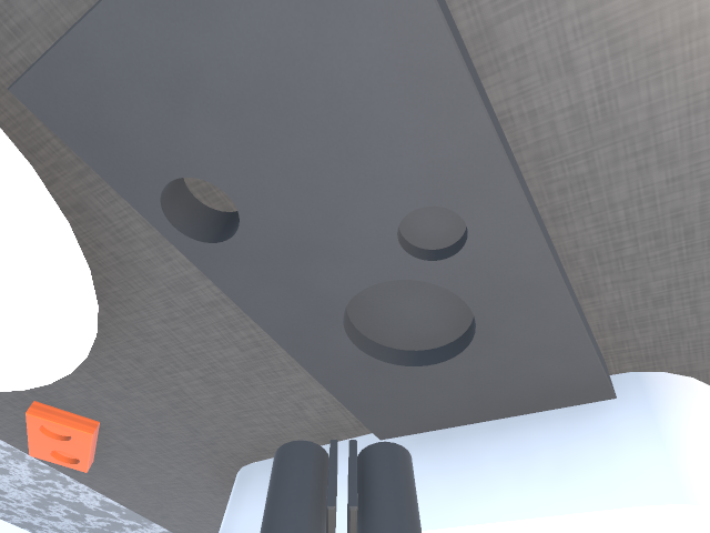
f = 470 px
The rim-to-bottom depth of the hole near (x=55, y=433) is 0.3 cm.
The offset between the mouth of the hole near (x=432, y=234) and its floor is 0.5 cm.
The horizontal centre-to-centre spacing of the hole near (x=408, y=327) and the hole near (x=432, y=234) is 4.2 cm.
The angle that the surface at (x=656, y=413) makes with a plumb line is 0 degrees.
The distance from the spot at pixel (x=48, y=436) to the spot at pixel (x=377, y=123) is 30.3 cm.
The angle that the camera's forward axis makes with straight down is 43 degrees.
